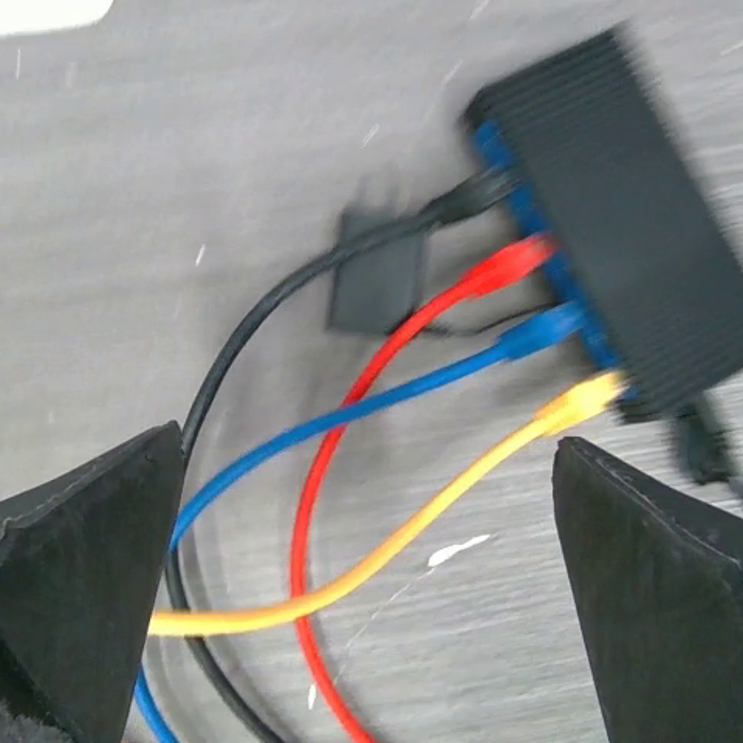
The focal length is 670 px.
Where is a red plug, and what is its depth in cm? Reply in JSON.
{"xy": [522, 256], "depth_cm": 25.1}
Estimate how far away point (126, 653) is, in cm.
12.0
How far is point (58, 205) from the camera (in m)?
0.276
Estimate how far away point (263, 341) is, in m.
0.281
